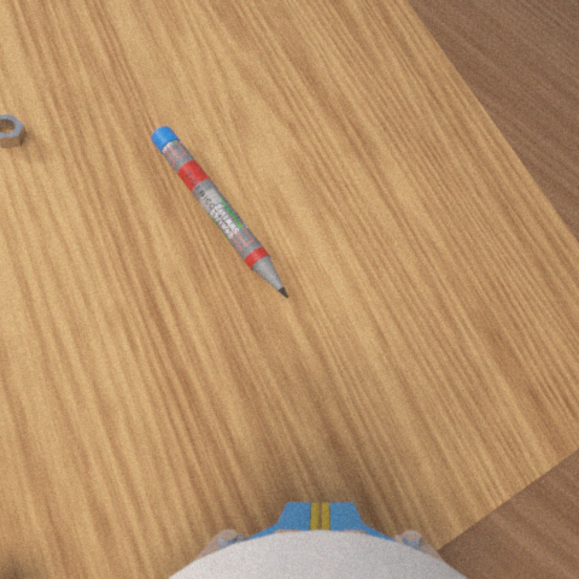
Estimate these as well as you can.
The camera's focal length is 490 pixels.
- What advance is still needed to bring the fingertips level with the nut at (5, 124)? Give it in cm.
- 8.7cm more.
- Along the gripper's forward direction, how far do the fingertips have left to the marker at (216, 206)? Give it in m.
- That'd be 0.090m.
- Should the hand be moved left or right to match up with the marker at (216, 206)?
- Going by the photo, left.
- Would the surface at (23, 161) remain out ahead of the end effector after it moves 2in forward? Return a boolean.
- true
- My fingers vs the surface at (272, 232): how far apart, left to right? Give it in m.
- Should be 0.024m left.
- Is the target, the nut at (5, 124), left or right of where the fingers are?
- I'm going with left.
